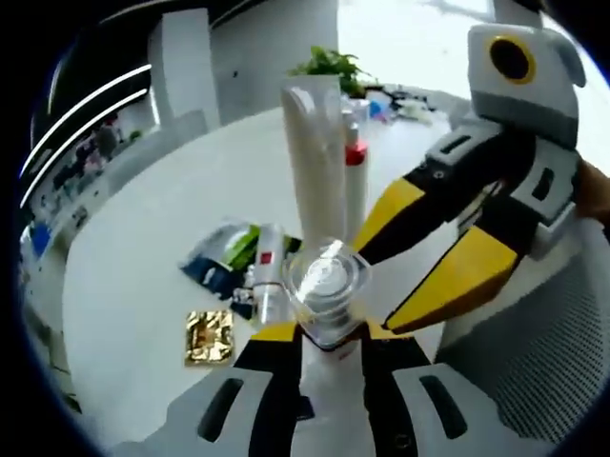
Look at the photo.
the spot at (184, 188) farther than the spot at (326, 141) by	12.0 inches.
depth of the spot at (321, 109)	3.5 inches.
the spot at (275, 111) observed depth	41.4 inches.
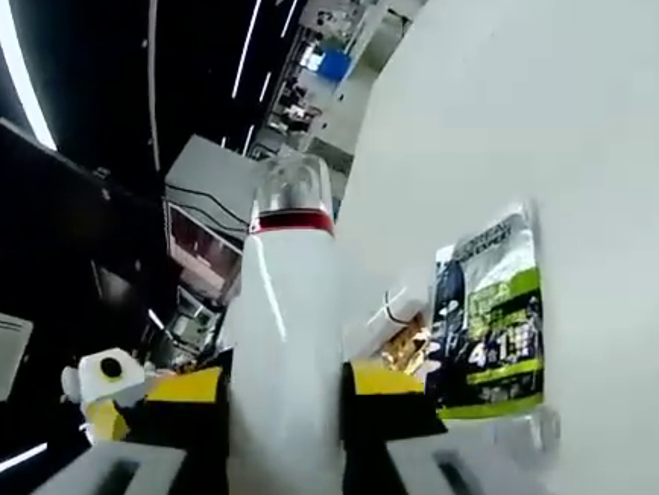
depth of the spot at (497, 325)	7.7 inches.
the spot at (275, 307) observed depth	3.9 inches.
